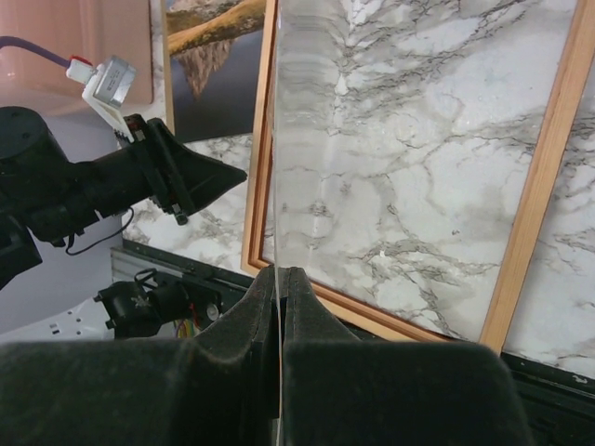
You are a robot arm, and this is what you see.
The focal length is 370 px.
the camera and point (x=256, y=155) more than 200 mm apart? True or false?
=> true
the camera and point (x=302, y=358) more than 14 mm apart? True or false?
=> true
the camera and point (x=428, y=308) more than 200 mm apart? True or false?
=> true
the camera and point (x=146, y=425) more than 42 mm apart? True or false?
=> false
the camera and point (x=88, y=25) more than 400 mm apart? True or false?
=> true
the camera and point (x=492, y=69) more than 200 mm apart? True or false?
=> true
